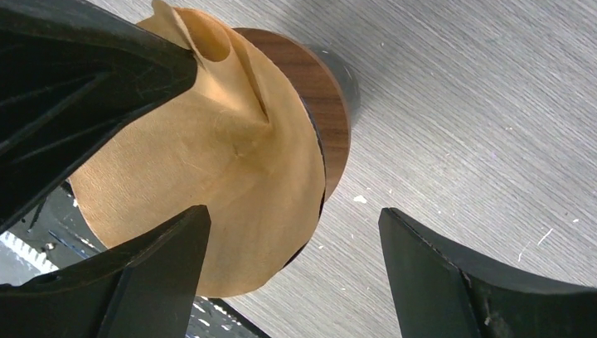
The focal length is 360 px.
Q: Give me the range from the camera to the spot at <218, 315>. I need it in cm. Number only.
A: 40.1
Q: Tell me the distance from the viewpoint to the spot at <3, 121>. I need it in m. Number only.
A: 0.075
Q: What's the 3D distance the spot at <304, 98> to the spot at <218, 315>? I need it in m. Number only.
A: 0.325
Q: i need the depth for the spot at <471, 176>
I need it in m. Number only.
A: 0.292
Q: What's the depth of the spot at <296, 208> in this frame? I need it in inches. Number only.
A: 4.7
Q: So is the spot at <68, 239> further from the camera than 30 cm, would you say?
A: yes
